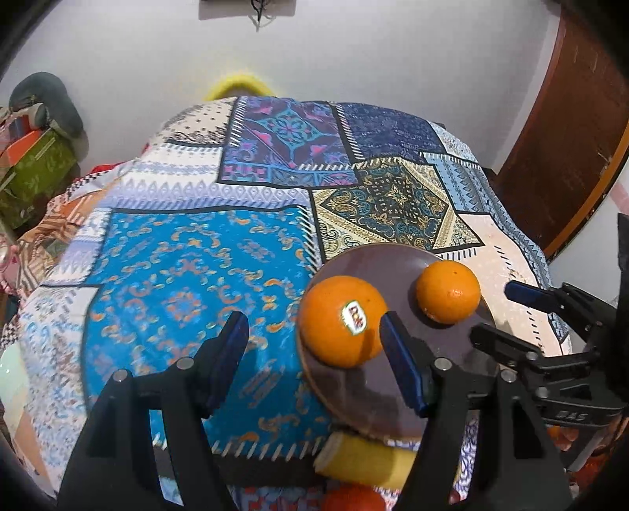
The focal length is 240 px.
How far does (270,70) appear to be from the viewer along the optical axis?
0.847 metres

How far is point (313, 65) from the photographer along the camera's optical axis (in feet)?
2.842

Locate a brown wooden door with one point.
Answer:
(566, 130)

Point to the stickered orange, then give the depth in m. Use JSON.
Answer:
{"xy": [342, 320], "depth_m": 0.142}

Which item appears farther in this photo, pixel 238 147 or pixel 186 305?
pixel 238 147

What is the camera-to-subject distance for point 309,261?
0.771ft

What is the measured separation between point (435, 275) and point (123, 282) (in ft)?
0.906

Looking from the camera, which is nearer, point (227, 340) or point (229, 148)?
point (227, 340)

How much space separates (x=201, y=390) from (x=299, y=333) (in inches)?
4.63

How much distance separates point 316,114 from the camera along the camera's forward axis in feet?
1.353

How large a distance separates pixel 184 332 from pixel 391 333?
0.155 meters

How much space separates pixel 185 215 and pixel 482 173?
564 millimetres

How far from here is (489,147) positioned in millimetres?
1466

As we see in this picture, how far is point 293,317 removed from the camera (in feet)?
0.617

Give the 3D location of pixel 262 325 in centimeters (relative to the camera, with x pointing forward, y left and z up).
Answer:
(18.3, 4.2, -5.7)

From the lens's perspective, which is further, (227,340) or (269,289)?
(269,289)

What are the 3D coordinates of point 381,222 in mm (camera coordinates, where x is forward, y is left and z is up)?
(286, -81, 38)

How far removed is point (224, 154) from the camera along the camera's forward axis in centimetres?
30.1

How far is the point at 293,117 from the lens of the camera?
38.6 cm
